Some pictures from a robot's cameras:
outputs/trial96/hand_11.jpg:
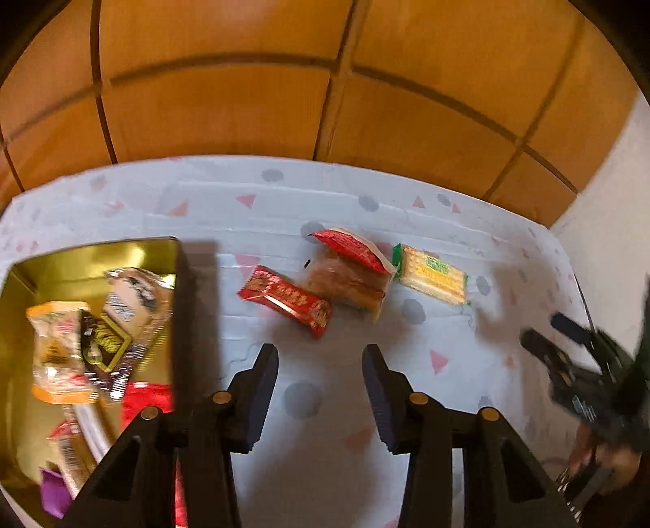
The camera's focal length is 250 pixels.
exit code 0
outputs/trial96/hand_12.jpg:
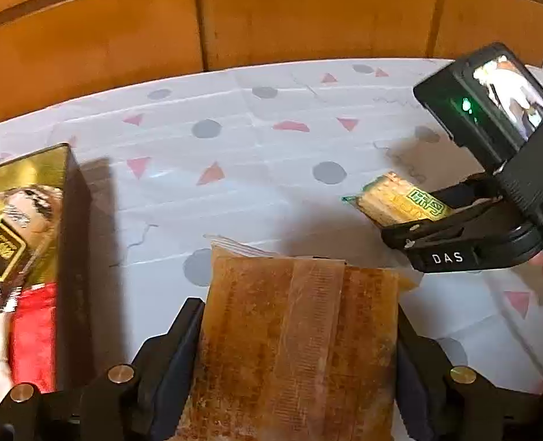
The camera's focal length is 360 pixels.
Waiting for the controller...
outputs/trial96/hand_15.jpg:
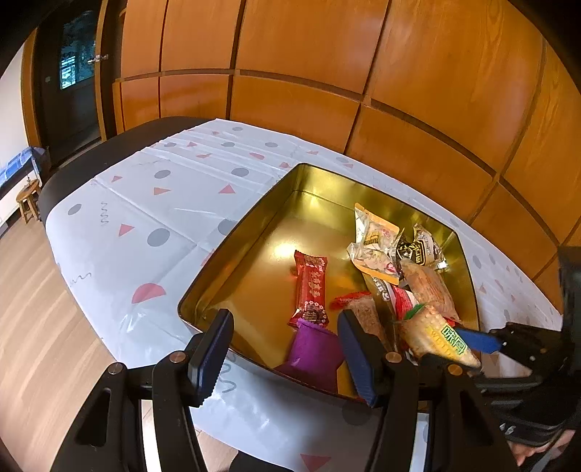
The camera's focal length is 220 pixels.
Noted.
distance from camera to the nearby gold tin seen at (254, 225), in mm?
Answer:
238 millimeters
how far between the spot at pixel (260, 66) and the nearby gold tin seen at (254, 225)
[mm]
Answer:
505 millimeters
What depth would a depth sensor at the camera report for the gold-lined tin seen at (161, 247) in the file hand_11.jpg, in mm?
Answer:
173 millimeters
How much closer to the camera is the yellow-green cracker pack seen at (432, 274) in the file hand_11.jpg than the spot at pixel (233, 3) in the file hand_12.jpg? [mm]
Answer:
163 millimeters
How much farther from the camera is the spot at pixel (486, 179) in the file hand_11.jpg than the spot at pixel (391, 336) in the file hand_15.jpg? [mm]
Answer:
225 millimeters
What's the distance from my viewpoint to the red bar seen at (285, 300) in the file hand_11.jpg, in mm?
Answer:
205 millimeters
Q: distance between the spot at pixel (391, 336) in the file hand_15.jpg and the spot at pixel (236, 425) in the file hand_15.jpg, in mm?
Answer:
156 millimeters
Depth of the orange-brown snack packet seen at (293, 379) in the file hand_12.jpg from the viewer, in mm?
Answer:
92 millimeters
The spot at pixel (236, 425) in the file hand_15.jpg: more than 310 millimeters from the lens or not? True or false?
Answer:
false
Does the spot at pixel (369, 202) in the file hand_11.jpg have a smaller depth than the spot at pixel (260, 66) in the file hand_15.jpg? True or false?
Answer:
true
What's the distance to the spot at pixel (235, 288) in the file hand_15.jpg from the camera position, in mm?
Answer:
210 millimeters
